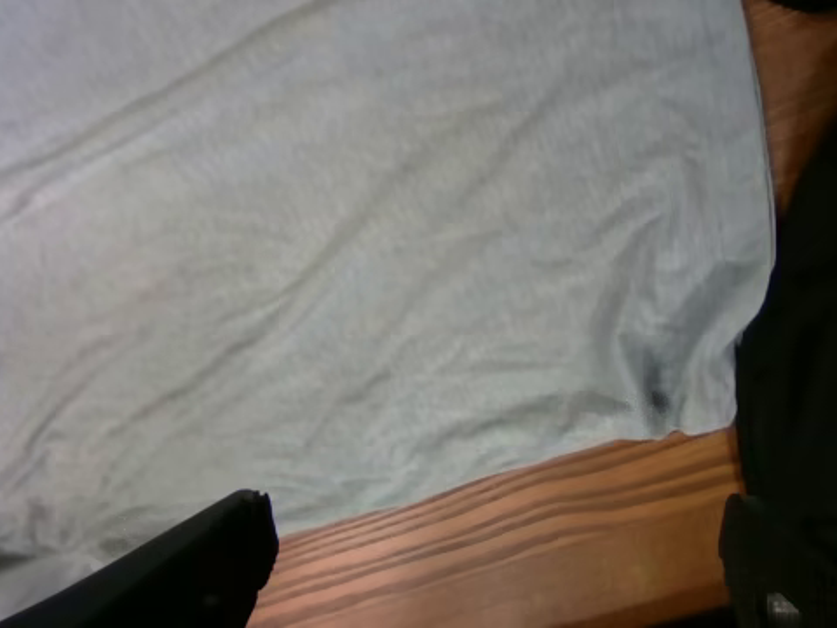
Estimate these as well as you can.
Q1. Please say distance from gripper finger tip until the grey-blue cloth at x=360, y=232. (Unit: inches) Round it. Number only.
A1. 9

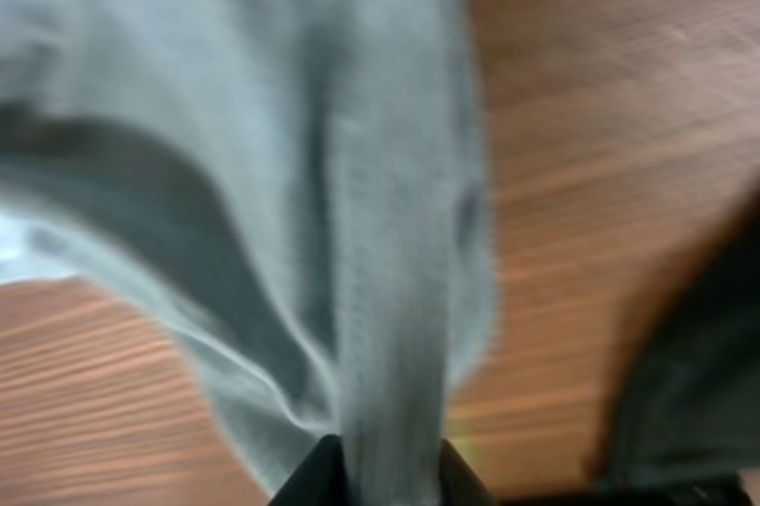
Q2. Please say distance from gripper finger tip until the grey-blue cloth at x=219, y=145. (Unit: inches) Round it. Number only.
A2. 3

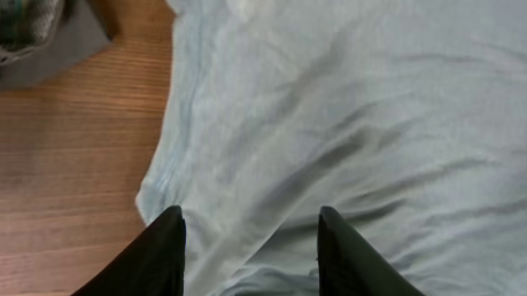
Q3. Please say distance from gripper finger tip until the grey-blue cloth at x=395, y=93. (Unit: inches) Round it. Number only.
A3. 9

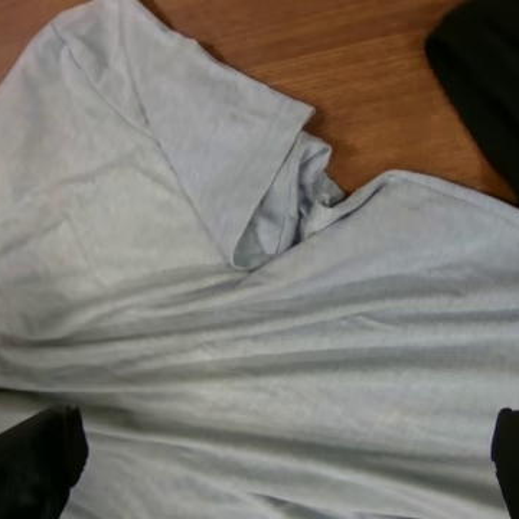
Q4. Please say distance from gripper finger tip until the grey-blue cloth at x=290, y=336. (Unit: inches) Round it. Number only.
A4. 8

